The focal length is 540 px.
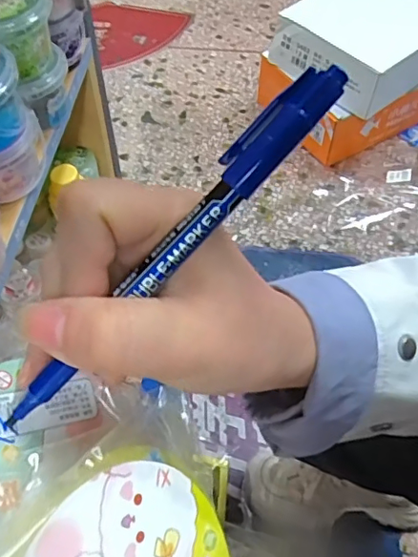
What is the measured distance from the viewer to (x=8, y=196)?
51.4cm

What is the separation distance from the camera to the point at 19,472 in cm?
17.3

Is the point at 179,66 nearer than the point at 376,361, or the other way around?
the point at 376,361

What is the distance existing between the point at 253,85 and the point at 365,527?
3.026ft

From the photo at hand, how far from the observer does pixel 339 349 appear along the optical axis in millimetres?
223

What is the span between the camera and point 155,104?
3.925ft

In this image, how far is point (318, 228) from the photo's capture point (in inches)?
39.68

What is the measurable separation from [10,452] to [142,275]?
0.07m

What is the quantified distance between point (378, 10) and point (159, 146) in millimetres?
517

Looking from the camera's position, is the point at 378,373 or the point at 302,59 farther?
the point at 302,59

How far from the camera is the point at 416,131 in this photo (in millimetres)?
1152

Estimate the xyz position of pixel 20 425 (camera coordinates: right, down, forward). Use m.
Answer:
(-0.064, 0.049, 0.182)

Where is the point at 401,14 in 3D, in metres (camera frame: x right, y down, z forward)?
(0.387, -0.531, 1.063)

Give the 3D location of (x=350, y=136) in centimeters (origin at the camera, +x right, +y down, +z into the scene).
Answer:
(27.8, -28.0, 105.3)

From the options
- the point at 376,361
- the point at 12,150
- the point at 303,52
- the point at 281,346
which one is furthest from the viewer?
the point at 303,52

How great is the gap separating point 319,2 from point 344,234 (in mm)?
469

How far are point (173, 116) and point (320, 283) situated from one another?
1.01m

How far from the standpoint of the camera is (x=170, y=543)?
17.1 cm

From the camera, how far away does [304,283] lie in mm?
240

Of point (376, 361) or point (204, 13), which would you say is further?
point (204, 13)

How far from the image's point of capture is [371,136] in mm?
1074

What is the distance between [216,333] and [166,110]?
1.09 m

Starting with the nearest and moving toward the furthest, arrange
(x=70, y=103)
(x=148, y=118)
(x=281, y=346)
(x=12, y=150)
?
(x=281, y=346) < (x=12, y=150) < (x=70, y=103) < (x=148, y=118)
